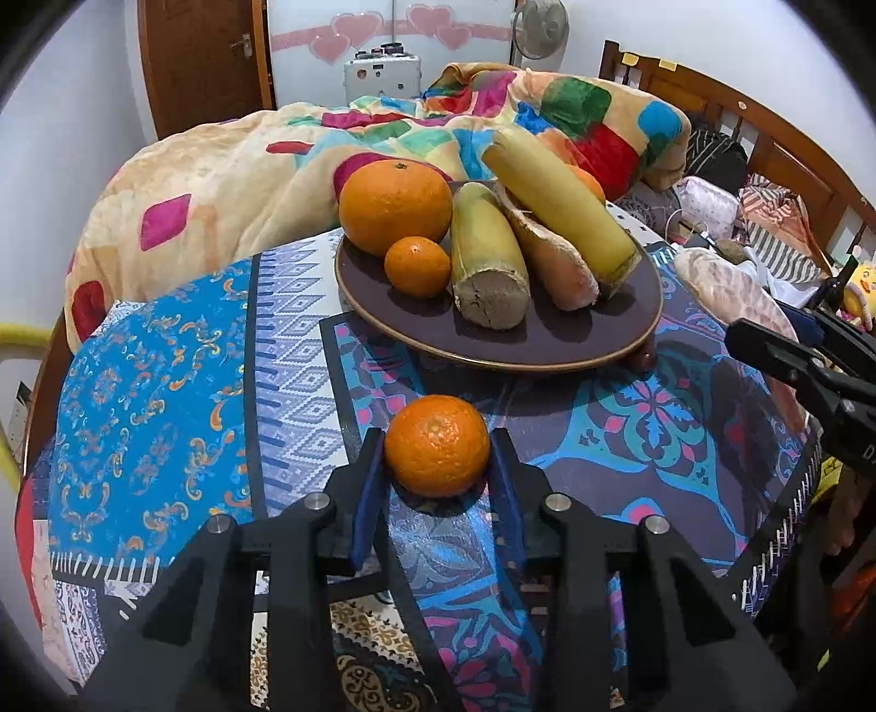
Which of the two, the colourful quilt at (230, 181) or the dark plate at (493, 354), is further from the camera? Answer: The colourful quilt is the more distant one.
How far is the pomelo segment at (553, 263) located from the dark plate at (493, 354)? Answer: Roughly 53 millimetres.
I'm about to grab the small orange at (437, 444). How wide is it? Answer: I'd say 35 millimetres.
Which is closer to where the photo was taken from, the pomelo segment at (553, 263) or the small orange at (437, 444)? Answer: That's the small orange.
